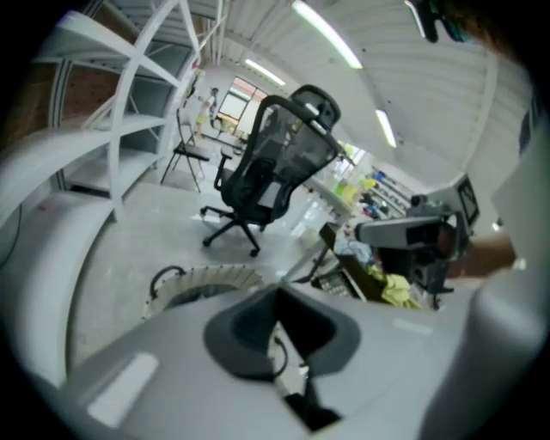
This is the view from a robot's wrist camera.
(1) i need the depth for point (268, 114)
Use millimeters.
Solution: 468 millimeters
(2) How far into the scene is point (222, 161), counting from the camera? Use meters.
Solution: 0.783 meters
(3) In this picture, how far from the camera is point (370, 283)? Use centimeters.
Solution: 36.2 centimeters
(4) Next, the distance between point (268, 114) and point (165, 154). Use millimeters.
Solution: 1759 millimeters
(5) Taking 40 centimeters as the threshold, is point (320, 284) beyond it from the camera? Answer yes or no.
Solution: yes
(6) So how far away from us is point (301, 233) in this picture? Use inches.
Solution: 71.4 inches
